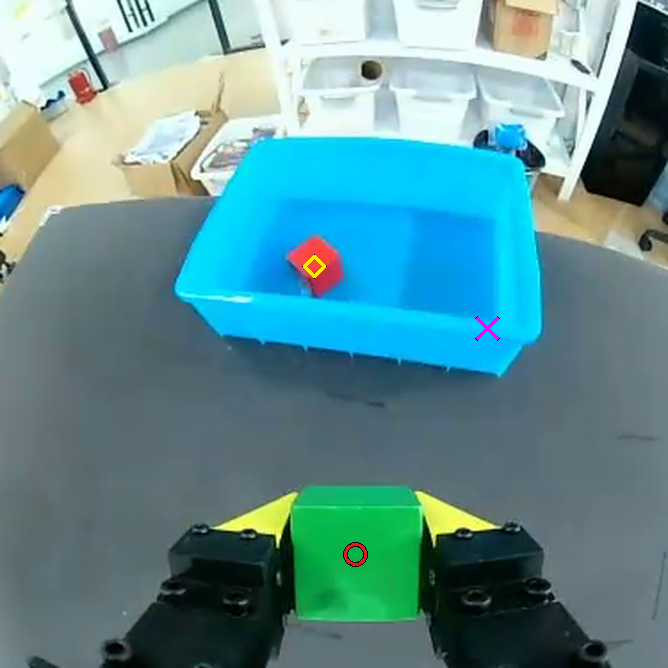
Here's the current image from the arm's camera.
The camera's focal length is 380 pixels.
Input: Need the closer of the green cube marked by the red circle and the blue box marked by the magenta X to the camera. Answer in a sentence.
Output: That's the green cube.
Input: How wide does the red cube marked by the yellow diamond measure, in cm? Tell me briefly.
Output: 3.2cm
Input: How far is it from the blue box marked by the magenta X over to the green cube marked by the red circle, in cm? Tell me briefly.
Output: Just about 14.1cm.
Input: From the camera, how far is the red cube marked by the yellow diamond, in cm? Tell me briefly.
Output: 26.0cm, roughly.
